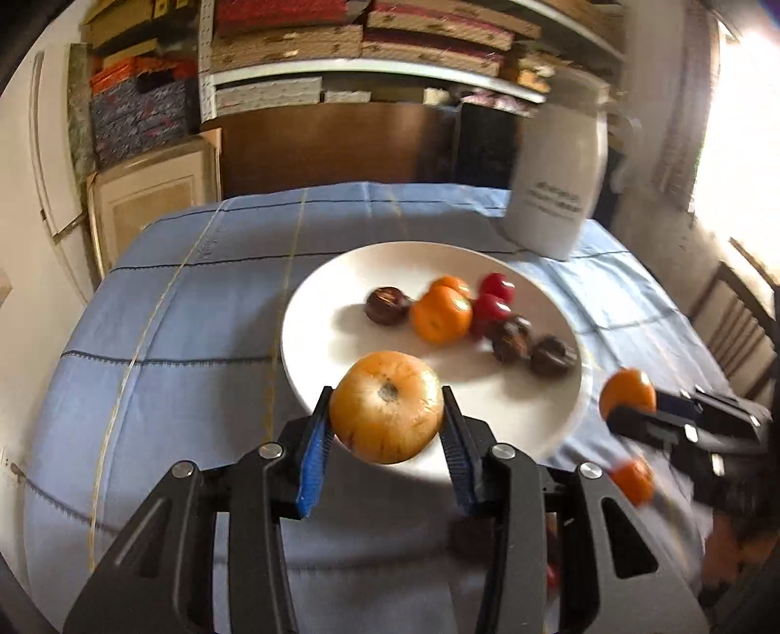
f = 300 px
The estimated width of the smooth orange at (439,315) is 1.9 in.
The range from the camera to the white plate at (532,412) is 8.2 in.
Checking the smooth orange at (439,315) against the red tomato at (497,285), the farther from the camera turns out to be the red tomato.
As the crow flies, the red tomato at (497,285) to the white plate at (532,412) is 4.9 in.
